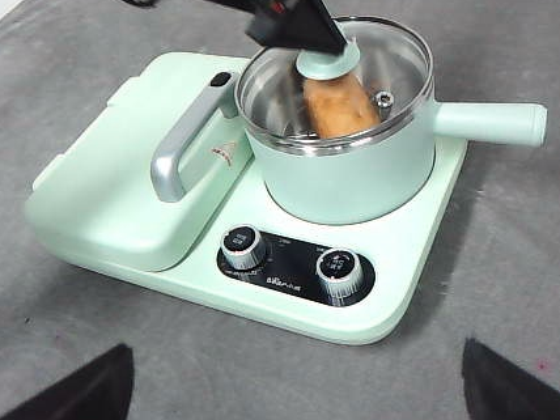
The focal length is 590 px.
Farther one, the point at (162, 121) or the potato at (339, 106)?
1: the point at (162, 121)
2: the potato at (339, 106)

1

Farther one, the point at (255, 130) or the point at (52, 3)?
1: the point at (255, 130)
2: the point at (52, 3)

2

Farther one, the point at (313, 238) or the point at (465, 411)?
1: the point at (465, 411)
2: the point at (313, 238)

2

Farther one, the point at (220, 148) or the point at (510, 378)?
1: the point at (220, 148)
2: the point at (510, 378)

1

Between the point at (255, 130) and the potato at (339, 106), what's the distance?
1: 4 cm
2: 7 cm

2

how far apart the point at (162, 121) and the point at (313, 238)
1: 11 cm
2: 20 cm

2

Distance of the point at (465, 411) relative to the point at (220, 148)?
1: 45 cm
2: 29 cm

2

